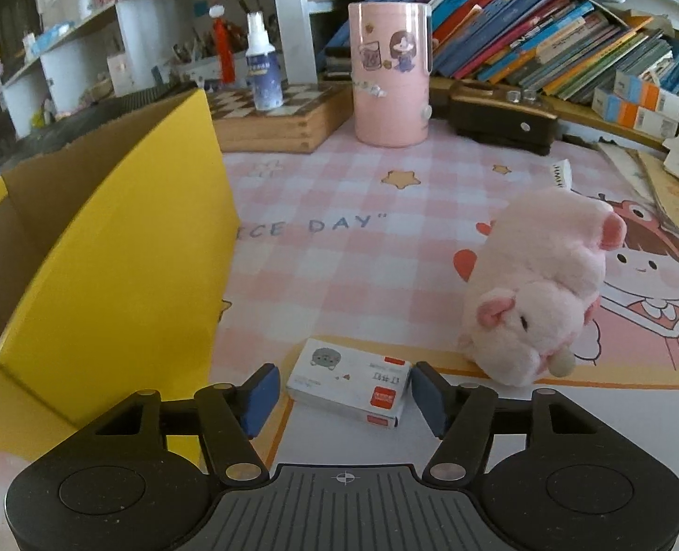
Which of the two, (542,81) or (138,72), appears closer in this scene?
(542,81)

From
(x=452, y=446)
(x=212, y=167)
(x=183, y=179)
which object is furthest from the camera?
(x=212, y=167)

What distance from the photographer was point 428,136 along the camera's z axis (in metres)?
0.373

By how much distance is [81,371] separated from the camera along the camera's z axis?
78 mm

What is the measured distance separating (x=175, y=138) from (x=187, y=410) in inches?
5.55

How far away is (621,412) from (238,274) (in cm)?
25.5

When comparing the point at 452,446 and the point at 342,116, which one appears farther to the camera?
the point at 342,116

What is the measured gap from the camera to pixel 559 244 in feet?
0.440

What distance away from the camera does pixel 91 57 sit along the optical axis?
700mm

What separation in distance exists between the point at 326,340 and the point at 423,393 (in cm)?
7.9

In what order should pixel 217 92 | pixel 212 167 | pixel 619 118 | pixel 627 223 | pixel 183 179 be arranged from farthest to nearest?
pixel 217 92 → pixel 619 118 → pixel 627 223 → pixel 212 167 → pixel 183 179

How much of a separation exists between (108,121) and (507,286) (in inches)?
26.57

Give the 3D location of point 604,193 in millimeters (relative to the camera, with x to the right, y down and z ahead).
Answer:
(275, -88, 279)

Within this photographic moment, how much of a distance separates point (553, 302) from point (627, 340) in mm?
101

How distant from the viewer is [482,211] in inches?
10.34

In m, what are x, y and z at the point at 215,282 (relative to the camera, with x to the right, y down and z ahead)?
(-0.078, 0.004, 0.210)

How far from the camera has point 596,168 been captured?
31.7cm

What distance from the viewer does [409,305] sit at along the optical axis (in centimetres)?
20.1

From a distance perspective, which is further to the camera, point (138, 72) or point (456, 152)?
point (138, 72)

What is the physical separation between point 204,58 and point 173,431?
74.1 cm

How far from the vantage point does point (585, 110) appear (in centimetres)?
37.2

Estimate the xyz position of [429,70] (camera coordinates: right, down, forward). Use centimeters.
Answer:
(9.0, -21.0, 30.3)

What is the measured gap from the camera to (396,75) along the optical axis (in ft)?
0.978
